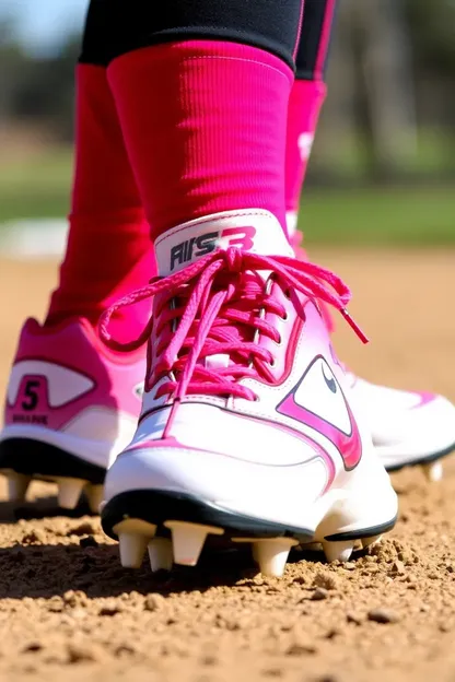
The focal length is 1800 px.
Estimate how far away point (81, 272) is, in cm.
95.7
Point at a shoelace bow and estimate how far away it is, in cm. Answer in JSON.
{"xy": [222, 319], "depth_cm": 77.2}
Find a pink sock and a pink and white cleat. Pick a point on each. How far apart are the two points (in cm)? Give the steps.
Pink sock: pixel (101, 215), depth ≈ 95.9 cm
Pink and white cleat: pixel (243, 407), depth ≈ 75.1 cm
Offset in the image plane ≈ 12.0 cm
Depth offset = 95.9 - 75.1 = 20.8 cm
Straight-line distance = √(offset in the image plane² + depth offset²) = √(12.0² + 20.8²) = 24.0 cm
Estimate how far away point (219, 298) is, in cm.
76.9
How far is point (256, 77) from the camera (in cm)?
78.7
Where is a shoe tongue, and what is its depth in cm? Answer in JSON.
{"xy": [220, 236], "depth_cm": 78.5}
